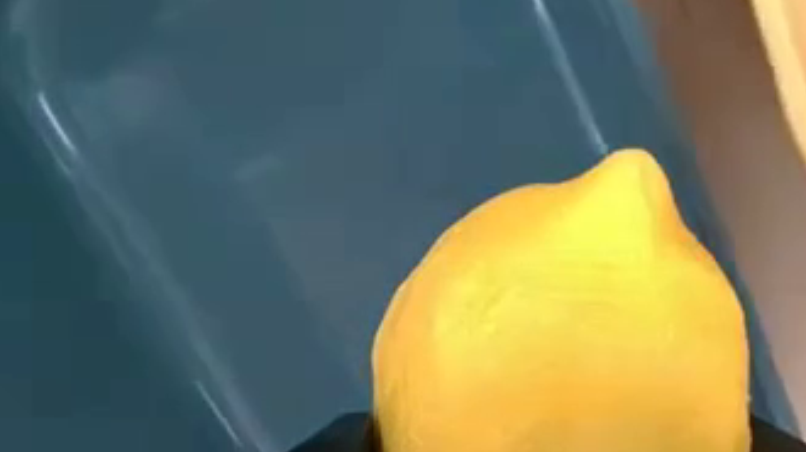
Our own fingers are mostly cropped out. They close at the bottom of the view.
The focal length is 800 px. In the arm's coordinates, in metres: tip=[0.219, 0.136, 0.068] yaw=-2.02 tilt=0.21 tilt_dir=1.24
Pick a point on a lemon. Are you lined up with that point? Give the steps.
Lemon: pixel (562, 438)
Going straight down, the gripper lands at: (548, 449)
Gap right in the image: about 0.004 m
Gap up in the image: about 0.015 m
Image right, in the arm's axes = (cos(yaw), sin(yaw)) = (cos(-2.02), sin(-2.02)) = (-0.434, -0.901)
Image up, in the arm's axes = (-sin(yaw), cos(yaw)) = (0.901, -0.434)
Move = gap right * image right + gap up * image up = 0.004 * (-0.434, -0.901) + 0.015 * (0.901, -0.434) = (0.012, -0.010) m
Target = tip + move = (0.219, 0.136) + (0.012, -0.010) = (0.231, 0.126) m
Distance to move = sqrt(0.012^2 + (-0.010)^2) = 0.016 m
Lined up (within 0.02 m)? 0.016 < 0.02, so yes
